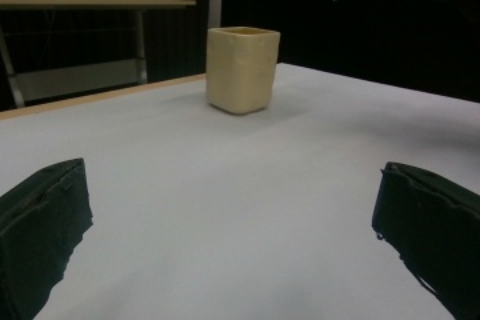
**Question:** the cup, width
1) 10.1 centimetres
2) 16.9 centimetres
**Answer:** 1

